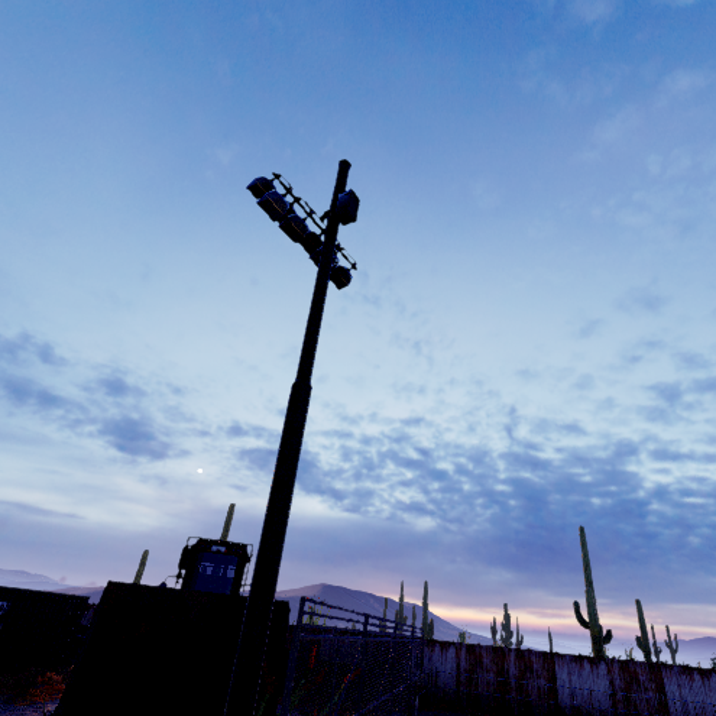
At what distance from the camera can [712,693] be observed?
17023 millimetres

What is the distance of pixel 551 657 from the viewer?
18721 millimetres

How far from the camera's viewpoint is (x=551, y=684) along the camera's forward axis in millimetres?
16574

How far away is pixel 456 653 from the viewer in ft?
64.1

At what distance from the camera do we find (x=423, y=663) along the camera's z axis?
18.1m

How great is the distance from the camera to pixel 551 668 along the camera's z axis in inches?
729

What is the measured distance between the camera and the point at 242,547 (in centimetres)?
1427

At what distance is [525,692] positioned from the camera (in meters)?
18.3

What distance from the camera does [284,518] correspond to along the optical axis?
654 centimetres

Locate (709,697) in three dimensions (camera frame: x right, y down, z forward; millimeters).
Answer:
(13443, 13196, 16982)
